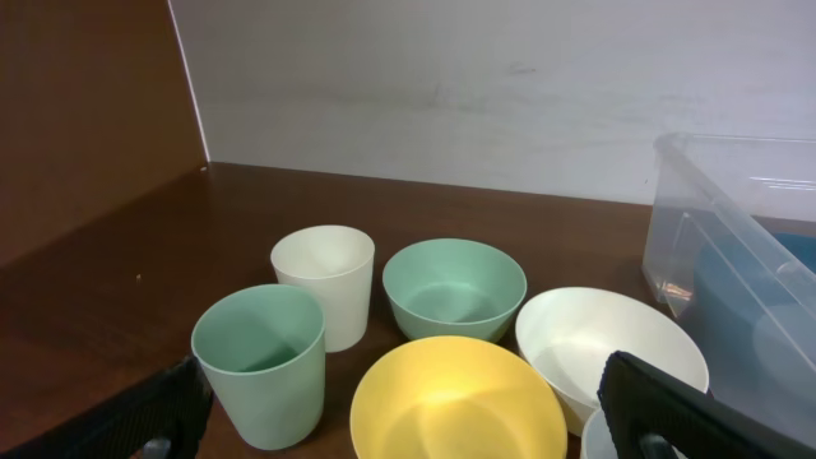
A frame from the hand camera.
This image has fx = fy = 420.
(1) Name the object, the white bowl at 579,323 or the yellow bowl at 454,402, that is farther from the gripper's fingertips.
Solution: the white bowl
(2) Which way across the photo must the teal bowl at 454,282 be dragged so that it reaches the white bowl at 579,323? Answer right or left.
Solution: right
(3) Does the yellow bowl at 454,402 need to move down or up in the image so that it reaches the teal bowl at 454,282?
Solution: up
